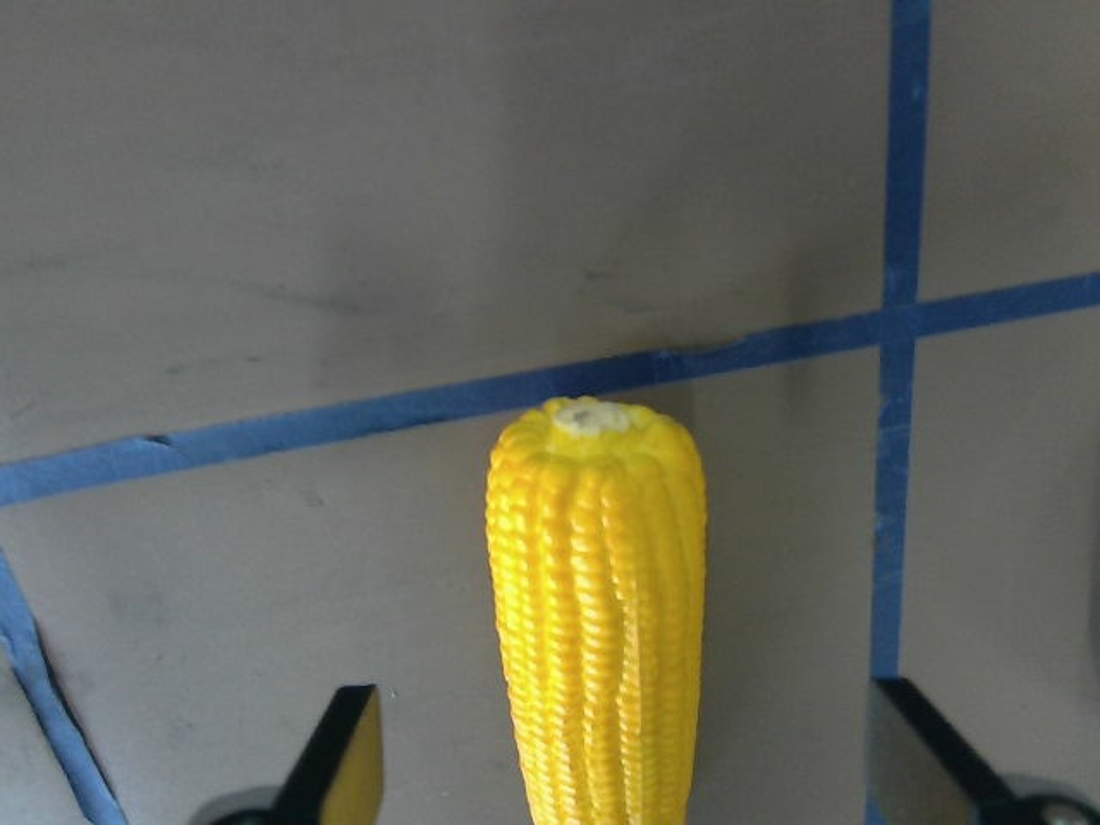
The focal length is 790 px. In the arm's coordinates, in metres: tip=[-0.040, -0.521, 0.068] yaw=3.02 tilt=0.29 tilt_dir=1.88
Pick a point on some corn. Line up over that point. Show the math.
Corn: pixel (597, 497)
Spot straight below the gripper: (599, 641)
Gap right in the image ~ 0.000 m
Gap up in the image ~ 0.034 m
Image right, in the arm's axes = (cos(yaw), sin(yaw)) = (cos(3.02), sin(3.02)) = (-0.993, 0.121)
Image up, in the arm's axes = (-sin(yaw), cos(yaw)) = (-0.121, -0.993)
Move = gap right * image right + gap up * image up = 0.000 * (-0.993, 0.121) + 0.034 * (-0.121, -0.993) = (-0.004, -0.034) m
Goal = tip + move = (-0.040, -0.521) + (-0.004, -0.034) = (-0.044, -0.555) m
Distance to move = sqrt((-0.004)**2 + (-0.034)**2) = 0.034 m
Lined up already (within 0.02 m)? 0.034 >= 0.02, so no
